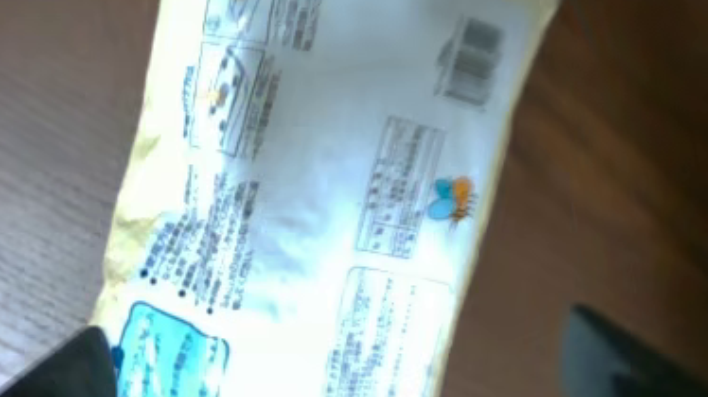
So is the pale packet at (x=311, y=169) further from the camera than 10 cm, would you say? yep
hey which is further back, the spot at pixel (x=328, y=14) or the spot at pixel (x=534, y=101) The spot at pixel (x=534, y=101) lies farther out.
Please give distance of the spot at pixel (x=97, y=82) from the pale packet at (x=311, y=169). approx 7.5 cm
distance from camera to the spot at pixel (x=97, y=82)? Somewhere near 19.2 cm.
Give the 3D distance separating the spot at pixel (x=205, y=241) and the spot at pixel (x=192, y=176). They're about 2.0 cm apart.
